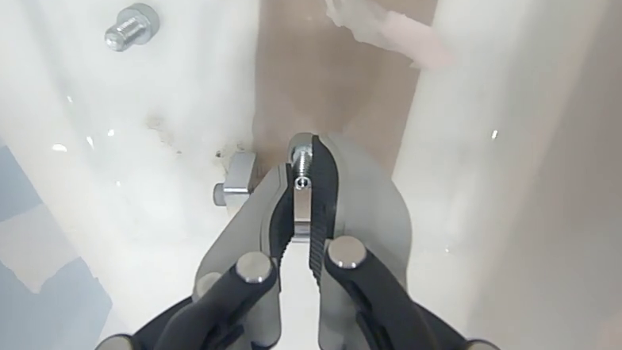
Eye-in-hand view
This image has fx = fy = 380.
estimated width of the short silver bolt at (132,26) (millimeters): 13
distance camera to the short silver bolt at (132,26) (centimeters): 12
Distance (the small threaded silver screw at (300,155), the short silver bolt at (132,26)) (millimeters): 70
